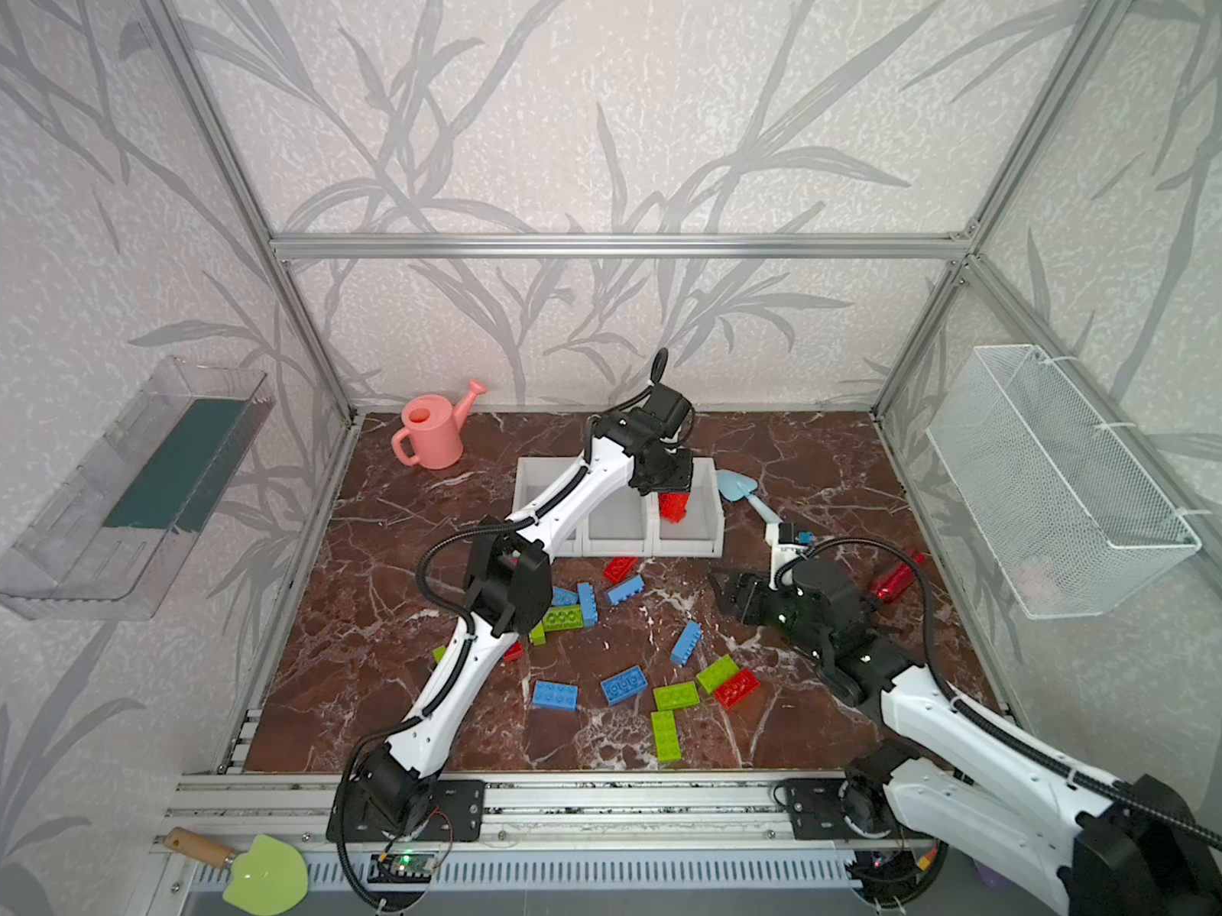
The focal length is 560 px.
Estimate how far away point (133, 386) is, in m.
0.706
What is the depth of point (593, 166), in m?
0.886
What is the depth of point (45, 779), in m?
0.591
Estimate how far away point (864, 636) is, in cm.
65.2
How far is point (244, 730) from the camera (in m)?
0.837
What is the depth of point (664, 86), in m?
0.800
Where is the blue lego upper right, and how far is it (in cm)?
(636, 585), 93.6 cm
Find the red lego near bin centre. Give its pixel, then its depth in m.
(618, 570), 0.960 m
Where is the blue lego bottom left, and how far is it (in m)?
(546, 694), 0.835 m
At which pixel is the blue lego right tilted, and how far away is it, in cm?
(691, 634), 88.1 cm
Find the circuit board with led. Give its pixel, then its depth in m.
(384, 869), 0.724 m
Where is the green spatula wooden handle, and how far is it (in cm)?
(267, 875), 70.7 cm
